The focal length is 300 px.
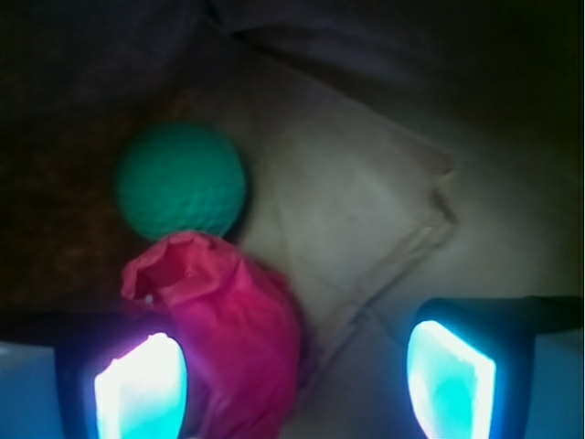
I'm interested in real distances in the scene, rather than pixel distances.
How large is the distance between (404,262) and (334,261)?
0.076 feet

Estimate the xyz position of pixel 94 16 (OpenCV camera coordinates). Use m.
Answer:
(-0.050, -0.057, 0.076)

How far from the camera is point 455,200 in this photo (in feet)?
0.310

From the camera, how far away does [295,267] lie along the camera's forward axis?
0.110m

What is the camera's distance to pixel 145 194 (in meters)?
0.089

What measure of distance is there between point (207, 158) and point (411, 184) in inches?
2.61

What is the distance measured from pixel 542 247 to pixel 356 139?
6.8cm

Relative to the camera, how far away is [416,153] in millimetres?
98

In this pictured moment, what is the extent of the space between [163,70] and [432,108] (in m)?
0.090

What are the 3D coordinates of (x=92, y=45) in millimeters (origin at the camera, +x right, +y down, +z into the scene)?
(-54, -52, 82)

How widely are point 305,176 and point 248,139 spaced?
0.027m

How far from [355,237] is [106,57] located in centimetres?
9.7

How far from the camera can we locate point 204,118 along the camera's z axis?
0.116 meters

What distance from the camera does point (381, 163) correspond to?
0.333ft

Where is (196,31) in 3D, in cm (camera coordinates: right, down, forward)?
(-2.7, -6.3, 9.5)

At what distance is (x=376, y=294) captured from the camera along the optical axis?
0.101 meters

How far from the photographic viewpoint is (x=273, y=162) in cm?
11.3

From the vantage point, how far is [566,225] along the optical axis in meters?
0.084
